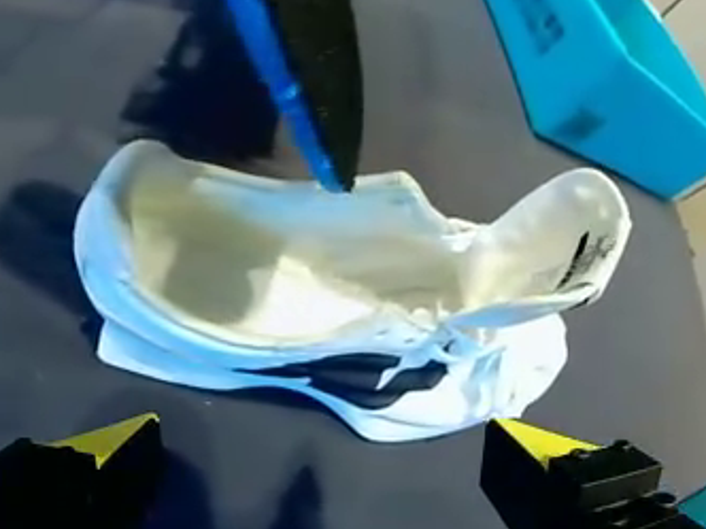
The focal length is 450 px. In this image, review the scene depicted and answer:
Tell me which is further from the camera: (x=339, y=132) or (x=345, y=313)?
(x=345, y=313)

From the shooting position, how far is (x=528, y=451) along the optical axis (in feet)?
0.302

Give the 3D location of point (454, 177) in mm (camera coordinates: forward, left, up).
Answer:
(360, -84, 72)

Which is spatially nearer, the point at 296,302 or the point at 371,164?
the point at 296,302

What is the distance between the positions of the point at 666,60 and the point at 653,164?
0.228 meters

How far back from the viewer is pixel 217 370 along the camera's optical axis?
0.688ft

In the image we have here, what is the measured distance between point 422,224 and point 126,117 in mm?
212

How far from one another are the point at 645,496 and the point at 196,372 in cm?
19.9

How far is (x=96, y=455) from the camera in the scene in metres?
0.074

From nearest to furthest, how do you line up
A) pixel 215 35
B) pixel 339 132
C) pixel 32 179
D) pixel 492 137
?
pixel 339 132 < pixel 32 179 < pixel 215 35 < pixel 492 137

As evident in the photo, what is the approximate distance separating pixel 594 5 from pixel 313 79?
44.1 centimetres

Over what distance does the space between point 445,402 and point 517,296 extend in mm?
74

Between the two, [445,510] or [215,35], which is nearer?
[445,510]

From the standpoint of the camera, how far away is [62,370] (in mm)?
195

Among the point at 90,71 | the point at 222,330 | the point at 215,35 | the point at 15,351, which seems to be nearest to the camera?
the point at 222,330

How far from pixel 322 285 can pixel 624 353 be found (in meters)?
0.320

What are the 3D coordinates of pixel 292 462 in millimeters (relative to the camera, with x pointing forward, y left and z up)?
(227, 32, -108)

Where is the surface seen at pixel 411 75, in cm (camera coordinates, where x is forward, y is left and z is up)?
(39.3, -5.7, 17.7)

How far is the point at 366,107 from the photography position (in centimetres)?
35.0

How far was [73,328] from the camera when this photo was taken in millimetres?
205

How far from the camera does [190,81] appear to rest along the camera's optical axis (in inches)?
11.55

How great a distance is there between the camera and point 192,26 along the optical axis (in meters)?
0.315

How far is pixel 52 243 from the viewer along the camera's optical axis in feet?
0.706
